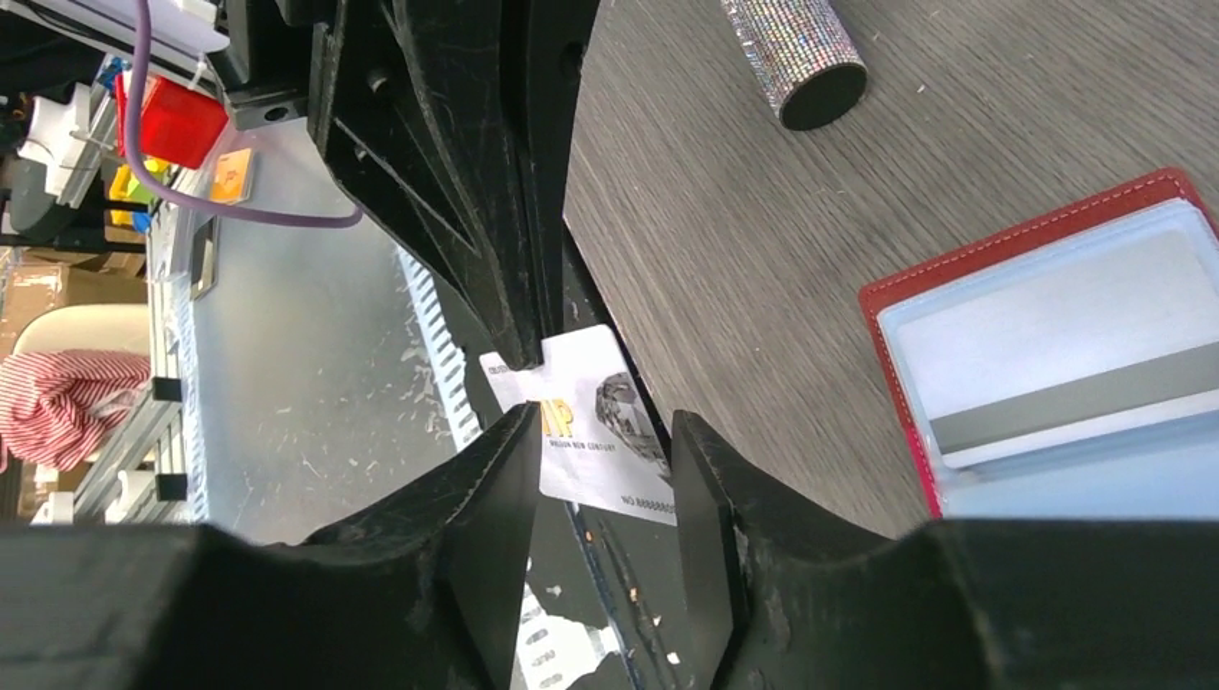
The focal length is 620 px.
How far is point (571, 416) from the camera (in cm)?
16.9
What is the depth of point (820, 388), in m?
0.26
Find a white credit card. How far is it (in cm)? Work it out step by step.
Location: (603, 456)
Edge pixels: (543, 340), (616, 512)
Apparent span = sqrt((616 - 543)^2 + (512 - 340)^2) = 187 px
Real span: about 5.0 cm
Distance from the camera = focal length * real span / apparent span = 620 * 5.0 / 187 = 16.6 cm
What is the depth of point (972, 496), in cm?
20.8
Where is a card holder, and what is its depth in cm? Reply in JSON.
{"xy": [1047, 329], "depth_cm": 20.4}
